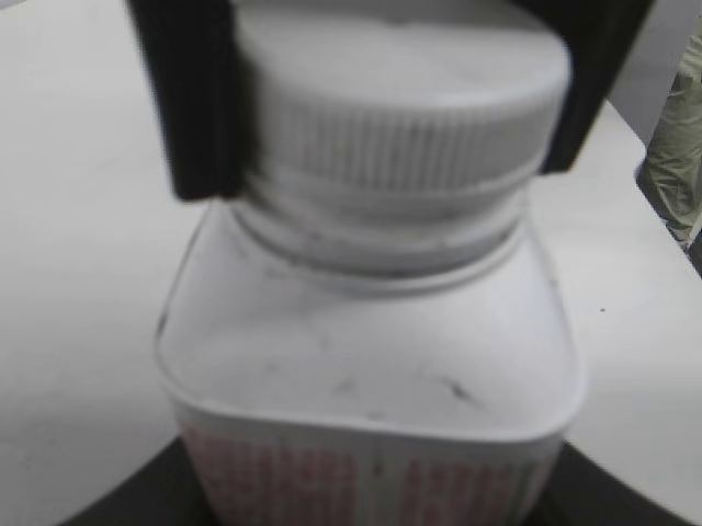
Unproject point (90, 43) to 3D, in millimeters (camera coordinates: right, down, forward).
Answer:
(-145, -113, 299)

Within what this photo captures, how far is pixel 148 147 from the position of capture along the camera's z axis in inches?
9.34

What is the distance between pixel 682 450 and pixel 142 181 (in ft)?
0.71

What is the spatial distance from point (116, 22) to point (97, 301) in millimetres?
231

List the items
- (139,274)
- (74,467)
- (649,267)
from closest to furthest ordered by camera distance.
(74,467), (139,274), (649,267)

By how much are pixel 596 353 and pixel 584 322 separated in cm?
1.5

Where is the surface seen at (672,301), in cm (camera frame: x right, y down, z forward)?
(13.7, 2.3, 23.4)

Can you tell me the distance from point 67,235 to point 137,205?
28 millimetres

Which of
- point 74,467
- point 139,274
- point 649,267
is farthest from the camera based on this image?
point 649,267

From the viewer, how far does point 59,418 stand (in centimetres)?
13.8

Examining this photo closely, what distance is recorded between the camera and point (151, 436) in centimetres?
13.9

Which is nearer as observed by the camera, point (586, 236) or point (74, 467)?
point (74, 467)

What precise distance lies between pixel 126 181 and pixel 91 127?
0.142 ft

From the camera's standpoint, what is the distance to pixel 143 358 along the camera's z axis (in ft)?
0.51

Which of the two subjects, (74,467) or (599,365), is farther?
(599,365)

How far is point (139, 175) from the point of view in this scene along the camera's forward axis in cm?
22.1

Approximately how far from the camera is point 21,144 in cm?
22.0

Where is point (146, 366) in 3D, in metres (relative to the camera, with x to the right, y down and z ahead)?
(-0.059, 0.034, 0.154)

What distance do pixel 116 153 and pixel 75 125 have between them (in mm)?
27

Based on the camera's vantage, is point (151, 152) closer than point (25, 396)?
No

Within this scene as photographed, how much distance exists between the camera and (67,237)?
0.19m

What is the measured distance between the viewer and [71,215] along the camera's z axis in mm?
195

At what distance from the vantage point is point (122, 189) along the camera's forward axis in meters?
0.21
